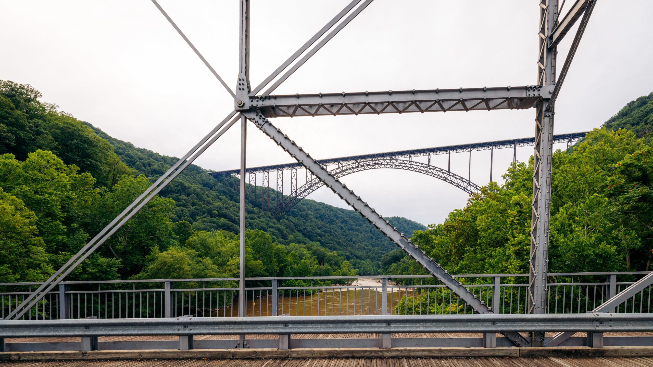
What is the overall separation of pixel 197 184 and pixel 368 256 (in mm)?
44396

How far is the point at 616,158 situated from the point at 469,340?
94.9ft

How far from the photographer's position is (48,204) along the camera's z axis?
22359mm

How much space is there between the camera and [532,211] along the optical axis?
4473 mm

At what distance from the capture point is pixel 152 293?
94.5ft

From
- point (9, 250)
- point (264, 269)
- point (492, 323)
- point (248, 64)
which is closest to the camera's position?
point (492, 323)

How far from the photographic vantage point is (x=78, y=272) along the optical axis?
22938 mm

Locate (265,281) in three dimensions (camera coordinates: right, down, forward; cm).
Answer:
(-970, 1550, 4766)

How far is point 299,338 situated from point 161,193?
5604cm

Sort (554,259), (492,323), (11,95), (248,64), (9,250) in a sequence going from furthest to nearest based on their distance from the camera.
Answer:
(11,95) → (9,250) → (554,259) → (248,64) → (492,323)

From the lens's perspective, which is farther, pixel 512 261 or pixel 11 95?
pixel 11 95

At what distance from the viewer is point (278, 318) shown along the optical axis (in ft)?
12.5

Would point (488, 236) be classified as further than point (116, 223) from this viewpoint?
Yes

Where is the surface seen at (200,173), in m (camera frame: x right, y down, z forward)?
(-29.84, -2.27, 71.62)

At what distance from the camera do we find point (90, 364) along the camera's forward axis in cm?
387

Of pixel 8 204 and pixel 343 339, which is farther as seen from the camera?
pixel 8 204

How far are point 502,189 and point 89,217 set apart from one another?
36.1 m

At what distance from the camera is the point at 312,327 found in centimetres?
388

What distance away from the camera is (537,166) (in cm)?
445

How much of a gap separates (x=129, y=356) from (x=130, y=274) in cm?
3132

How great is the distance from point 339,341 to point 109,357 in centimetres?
308

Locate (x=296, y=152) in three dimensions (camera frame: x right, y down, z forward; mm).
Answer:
(-450, -461, 4453)

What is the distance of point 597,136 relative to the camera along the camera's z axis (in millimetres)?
29984
